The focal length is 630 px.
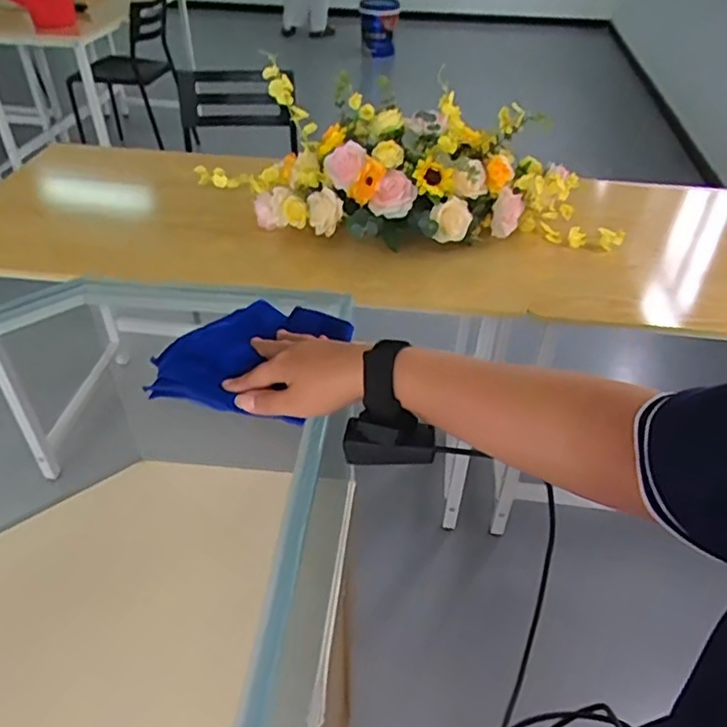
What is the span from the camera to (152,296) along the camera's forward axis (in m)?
0.670

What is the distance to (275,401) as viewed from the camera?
486 mm

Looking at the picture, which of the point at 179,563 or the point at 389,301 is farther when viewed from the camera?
the point at 389,301

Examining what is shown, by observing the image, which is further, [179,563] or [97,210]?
[97,210]

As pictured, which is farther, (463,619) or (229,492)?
(463,619)

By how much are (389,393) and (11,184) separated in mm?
1203

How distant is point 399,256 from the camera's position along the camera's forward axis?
3.888 feet

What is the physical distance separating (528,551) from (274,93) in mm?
1198

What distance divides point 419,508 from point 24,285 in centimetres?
100.8

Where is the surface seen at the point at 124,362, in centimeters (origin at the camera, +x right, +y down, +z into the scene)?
(-75.3, -0.4, 197.3)

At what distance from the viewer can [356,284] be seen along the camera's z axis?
119.8cm

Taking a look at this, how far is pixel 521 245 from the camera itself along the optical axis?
1.244 metres

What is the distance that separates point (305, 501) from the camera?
0.459 meters

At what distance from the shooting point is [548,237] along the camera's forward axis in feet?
4.112

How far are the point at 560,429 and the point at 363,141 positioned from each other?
3.224 feet

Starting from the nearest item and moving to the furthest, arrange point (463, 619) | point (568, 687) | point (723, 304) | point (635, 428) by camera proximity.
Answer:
point (635, 428), point (568, 687), point (723, 304), point (463, 619)

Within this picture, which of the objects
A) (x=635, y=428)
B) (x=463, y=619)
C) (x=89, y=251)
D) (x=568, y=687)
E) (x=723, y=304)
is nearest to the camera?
(x=635, y=428)

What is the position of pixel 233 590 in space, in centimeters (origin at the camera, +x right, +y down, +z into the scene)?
(-18.3, 32.0, 88.2)

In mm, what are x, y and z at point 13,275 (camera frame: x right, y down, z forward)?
(-684, -171, 1224)

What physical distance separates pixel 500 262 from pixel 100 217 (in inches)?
33.06

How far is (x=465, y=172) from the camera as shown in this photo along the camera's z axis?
3.715 ft

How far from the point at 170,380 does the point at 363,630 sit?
1224mm

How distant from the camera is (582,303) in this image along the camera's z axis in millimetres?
1088
